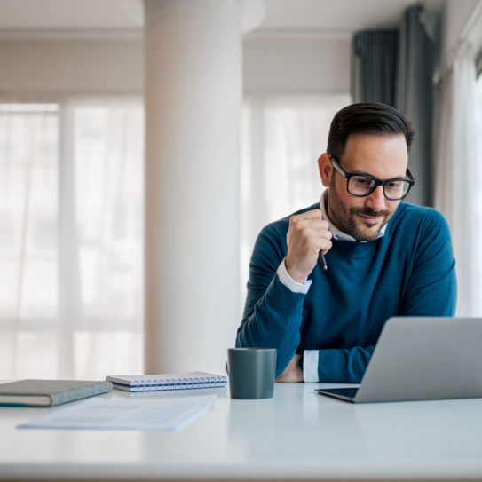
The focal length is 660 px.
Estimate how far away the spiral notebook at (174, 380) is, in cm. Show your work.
Endpoints: (111, 384), (227, 379)
Physical span ≈ 21.9 cm
Span in pixels = √((227 - 111)² + (384 - 379)²) = 116 px
Depth = focal length · physical span / span in pixels = 660 · 21.9 / 116 = 124.6 cm
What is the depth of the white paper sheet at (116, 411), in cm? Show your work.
Endpoints: (17, 427), (214, 399)
Physical span ≈ 27.4 cm
Span in pixels = √((214 - 17)² + (427 - 399)²) = 199 px
Depth = focal length · physical span / span in pixels = 660 · 27.4 / 199 = 90.9 cm
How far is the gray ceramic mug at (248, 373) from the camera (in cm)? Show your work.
Endpoints: (251, 347), (251, 399)
Physical span ≈ 8.7 cm
Span in pixels = 399 - 347 = 52 px
Depth = focal length · physical span / span in pixels = 660 · 8.7 / 52 = 110.4 cm
